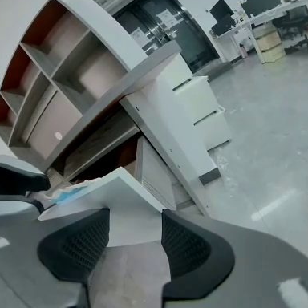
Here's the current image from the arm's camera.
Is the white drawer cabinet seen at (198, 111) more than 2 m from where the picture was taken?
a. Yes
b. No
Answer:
b
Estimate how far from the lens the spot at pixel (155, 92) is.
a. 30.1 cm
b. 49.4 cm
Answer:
b
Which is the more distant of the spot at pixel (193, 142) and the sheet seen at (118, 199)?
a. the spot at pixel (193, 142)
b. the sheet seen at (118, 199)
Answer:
a
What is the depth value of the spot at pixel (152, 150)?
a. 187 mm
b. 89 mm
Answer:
a
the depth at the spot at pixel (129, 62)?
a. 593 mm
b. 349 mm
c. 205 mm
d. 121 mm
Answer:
b
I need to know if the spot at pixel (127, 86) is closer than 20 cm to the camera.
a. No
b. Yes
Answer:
b
